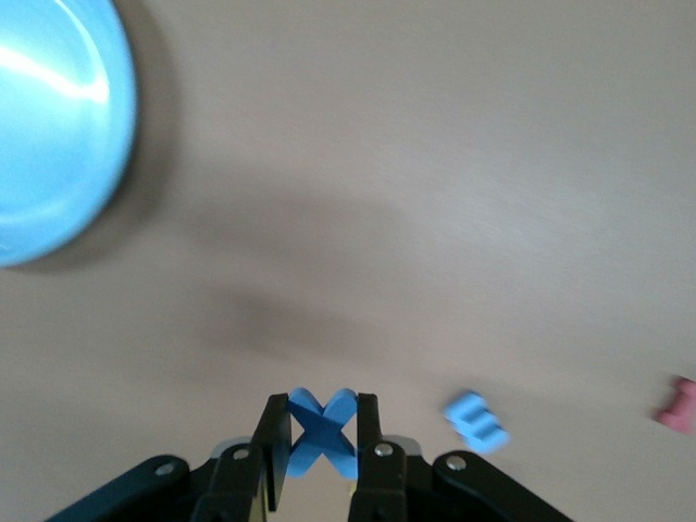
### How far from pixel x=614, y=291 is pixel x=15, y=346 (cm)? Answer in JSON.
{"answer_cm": 38}

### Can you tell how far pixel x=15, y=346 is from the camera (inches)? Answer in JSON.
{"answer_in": 11}

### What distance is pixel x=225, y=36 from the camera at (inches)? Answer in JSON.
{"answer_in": 9}

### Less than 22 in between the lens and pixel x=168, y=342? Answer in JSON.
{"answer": true}

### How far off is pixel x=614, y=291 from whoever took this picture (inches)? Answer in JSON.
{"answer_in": 10}

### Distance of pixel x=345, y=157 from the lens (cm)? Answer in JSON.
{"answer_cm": 25}

